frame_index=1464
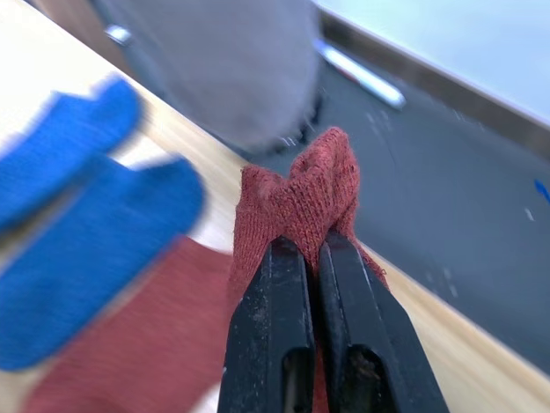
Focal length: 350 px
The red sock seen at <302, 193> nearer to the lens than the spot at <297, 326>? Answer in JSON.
{"result": false}

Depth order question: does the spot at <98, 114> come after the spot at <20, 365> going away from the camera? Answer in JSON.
{"result": true}

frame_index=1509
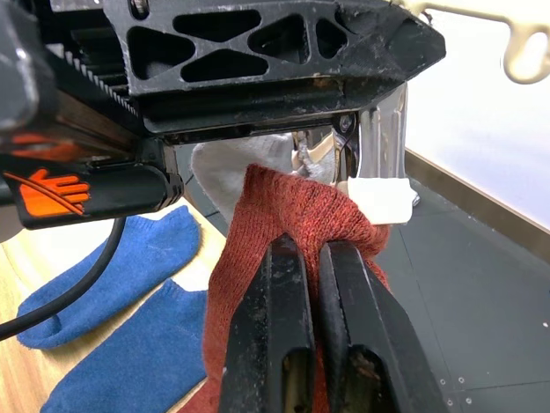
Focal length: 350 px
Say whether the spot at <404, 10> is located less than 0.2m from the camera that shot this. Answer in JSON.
{"result": true}

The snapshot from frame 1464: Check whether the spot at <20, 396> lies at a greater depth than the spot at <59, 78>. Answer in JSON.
{"result": false}

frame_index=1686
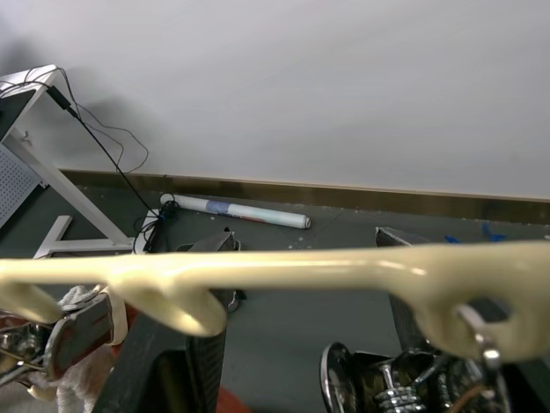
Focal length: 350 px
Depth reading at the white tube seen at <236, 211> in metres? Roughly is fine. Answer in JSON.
{"result_m": 1.19}

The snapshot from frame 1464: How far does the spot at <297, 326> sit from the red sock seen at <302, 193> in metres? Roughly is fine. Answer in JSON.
{"result_m": 0.04}

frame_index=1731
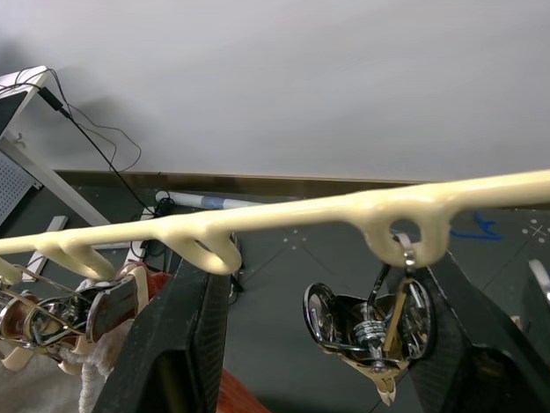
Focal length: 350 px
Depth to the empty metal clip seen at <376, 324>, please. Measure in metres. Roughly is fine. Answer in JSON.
{"result_m": 0.08}

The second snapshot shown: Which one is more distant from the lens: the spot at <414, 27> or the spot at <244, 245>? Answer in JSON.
{"result": "spot at <244, 245>"}

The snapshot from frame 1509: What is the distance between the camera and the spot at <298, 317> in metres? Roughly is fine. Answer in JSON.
{"result_m": 0.06}

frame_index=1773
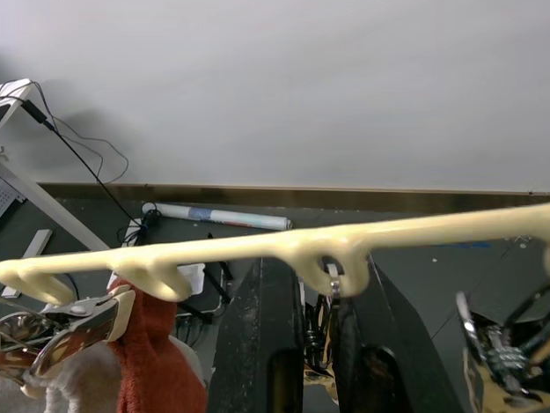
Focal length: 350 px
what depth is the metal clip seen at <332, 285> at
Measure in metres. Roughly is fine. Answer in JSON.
{"result_m": 0.07}

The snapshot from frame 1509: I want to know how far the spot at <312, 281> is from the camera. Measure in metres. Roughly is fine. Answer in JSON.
{"result_m": 0.08}

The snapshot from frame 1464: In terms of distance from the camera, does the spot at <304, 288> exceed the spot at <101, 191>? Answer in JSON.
{"result": false}

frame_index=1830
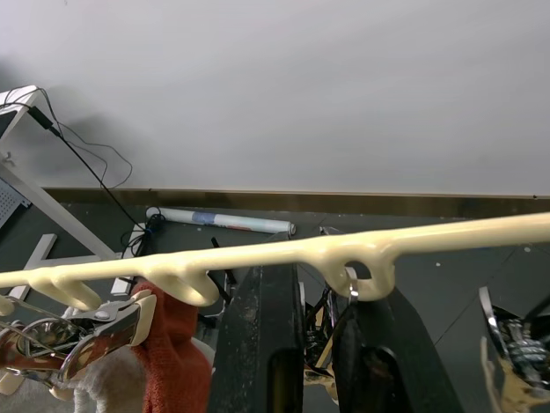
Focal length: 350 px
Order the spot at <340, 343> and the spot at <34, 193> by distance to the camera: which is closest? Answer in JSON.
{"result": "spot at <340, 343>"}

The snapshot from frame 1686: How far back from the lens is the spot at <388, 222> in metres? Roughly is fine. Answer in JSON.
{"result_m": 1.08}

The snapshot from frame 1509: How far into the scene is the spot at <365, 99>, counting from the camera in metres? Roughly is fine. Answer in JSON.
{"result_m": 0.09}

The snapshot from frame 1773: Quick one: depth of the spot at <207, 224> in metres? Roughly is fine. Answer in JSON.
{"result_m": 1.21}

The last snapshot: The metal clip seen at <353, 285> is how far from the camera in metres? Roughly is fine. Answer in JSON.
{"result_m": 0.07}

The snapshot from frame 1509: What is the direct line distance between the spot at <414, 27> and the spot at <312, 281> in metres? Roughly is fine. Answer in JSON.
{"result_m": 0.06}

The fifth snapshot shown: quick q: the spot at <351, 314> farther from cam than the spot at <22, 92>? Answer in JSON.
{"result": false}

